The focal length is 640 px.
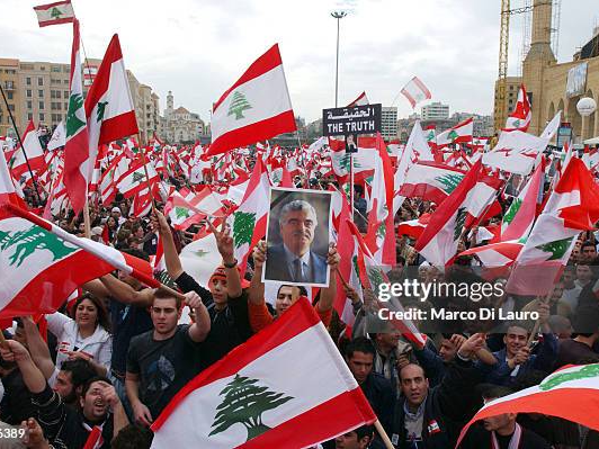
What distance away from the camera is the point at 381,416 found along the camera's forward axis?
4.39 meters

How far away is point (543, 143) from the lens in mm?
11064

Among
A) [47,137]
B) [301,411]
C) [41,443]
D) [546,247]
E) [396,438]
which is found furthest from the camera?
[47,137]

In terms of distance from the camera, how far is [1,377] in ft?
14.8

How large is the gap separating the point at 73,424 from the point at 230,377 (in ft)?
4.62

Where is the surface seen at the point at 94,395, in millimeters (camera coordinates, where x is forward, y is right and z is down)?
(4050, -1301, 1083)

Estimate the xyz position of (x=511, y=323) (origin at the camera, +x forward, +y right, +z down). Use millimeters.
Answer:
(4894, 1629, 761)

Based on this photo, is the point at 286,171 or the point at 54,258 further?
the point at 286,171

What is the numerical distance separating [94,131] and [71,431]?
289cm

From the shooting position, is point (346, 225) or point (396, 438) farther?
point (346, 225)

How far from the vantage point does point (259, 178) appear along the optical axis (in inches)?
287

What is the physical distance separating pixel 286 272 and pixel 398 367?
4.10ft

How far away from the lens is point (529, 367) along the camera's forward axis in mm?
4686

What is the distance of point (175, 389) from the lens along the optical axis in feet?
13.3

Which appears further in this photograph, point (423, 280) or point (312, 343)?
point (423, 280)

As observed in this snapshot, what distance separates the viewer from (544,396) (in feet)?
8.89

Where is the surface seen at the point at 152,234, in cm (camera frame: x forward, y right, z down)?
(1081, -248, 17)

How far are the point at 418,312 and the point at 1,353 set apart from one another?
3049mm

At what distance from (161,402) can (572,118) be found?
59.8m

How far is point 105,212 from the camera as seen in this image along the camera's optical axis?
1439cm

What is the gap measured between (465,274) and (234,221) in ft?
8.95

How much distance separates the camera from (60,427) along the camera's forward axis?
3848 millimetres

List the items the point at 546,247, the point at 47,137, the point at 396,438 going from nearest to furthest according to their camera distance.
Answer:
the point at 396,438 < the point at 546,247 < the point at 47,137
